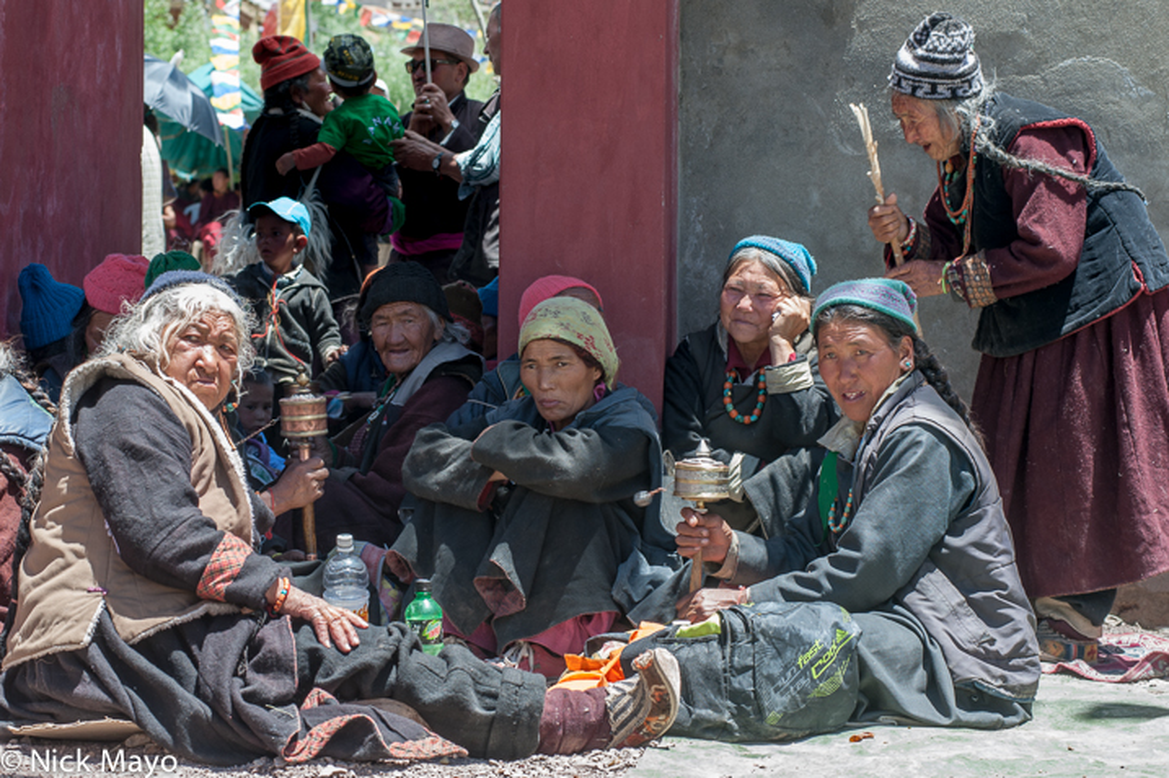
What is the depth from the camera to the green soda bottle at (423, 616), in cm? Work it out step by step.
Opposite edges: (423, 578), (425, 652)
Actual span across the view ~ 23.4 cm
Span in pixels = sqrt((425 - 423)**2 + (652 - 578)**2) = 74 px
Focal length ~ 2500 px
Depth = focal length * actual span / span in pixels = 2500 * 23.4 / 74 = 790.5 cm
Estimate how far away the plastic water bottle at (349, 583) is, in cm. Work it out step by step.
Opposite edges: (346, 533), (346, 609)
Actual span across the view ~ 24.4 cm
Span in pixels = 609 - 533 = 76 px
Depth = focal length * actual span / span in pixels = 2500 * 24.4 / 76 = 802.6 cm
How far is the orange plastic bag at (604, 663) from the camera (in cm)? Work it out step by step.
Opposite edges: (550, 688), (664, 627)
Actual span across the view ~ 39.6 cm
Span in pixels = sqrt((664 - 550)**2 + (688 - 627)**2) = 129 px
Depth = focal length * actual span / span in pixels = 2500 * 39.6 / 129 = 767.4 cm
